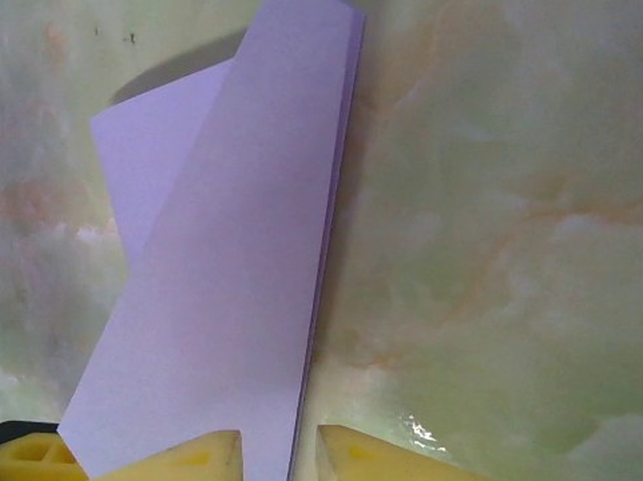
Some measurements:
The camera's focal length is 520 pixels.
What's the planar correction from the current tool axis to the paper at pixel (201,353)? 1.6 cm left / 0.6 cm up
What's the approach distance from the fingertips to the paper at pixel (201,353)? 2.2 cm
